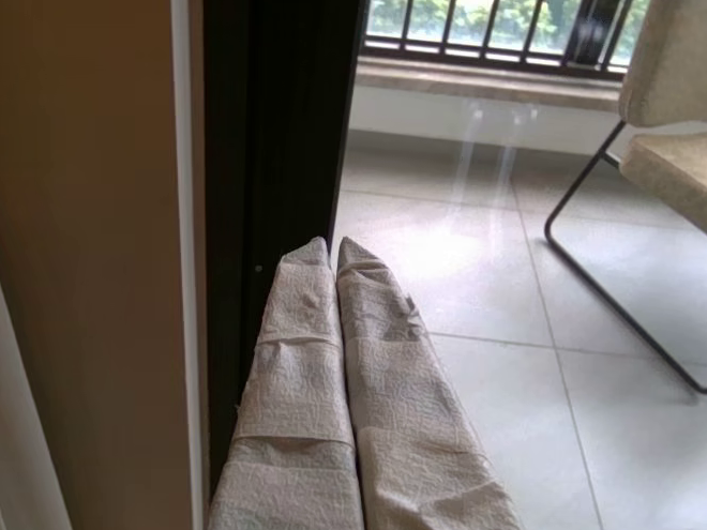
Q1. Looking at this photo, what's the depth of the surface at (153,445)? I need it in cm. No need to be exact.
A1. 71 centimetres.

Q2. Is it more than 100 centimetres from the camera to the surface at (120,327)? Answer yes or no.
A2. No.

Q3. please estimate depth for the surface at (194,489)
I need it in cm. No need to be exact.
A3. 77 centimetres.

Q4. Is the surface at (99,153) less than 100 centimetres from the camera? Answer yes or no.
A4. Yes.

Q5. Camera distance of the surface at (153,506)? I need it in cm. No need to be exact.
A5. 79 centimetres.

